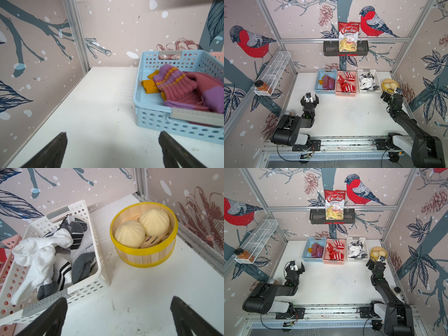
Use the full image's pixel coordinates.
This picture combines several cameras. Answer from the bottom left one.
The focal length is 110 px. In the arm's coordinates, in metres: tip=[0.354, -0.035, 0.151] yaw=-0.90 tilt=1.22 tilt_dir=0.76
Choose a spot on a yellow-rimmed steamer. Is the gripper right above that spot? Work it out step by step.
Yellow-rimmed steamer: pixel (143, 250)
Spot straight below the gripper: (136, 325)
Error right in the picture: about 0.033 m
Error up in the picture: about 0.106 m
Picture right, in the arm's axes = (cos(yaw), sin(yaw)) = (cos(-0.90), sin(-0.90)) = (0.622, -0.783)
Picture up, in the arm's axes = (-sin(yaw), cos(yaw)) = (0.783, 0.622)
Move = error right * picture right + error up * picture up = 0.033 * (0.622, -0.783) + 0.106 * (0.783, 0.622) = (0.104, 0.040) m
Goal = tip + move = (0.354, -0.035) + (0.104, 0.040) = (0.458, 0.005) m
Length of the move = sqrt(0.104^2 + 0.040^2) = 0.111 m
Lined up (within 0.02 m)? 0.111 >= 0.02, so no
